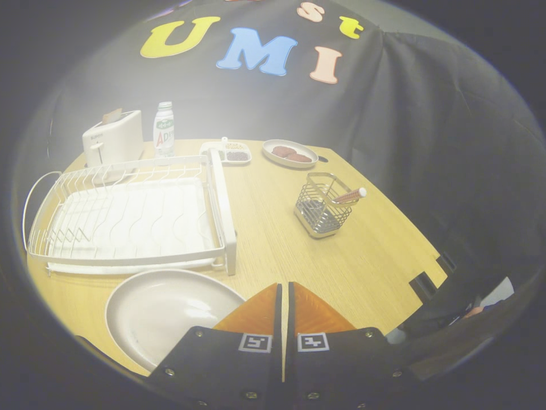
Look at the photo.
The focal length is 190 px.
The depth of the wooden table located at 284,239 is 0.324 meters.
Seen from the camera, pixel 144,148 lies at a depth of 0.480 meters.
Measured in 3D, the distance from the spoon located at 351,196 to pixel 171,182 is 0.345 meters.
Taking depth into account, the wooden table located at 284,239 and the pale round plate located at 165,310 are 0.235 meters apart.
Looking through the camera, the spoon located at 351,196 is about 0.232 meters away.
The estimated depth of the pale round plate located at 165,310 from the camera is 0.161 meters.
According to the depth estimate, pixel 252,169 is 0.538 meters from the camera.
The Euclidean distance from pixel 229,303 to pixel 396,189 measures 1.018 meters.
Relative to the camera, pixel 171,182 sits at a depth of 0.354 meters.
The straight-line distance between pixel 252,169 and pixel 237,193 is 0.146 meters.
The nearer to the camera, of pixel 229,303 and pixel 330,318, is pixel 330,318.
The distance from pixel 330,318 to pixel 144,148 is 0.670 meters.
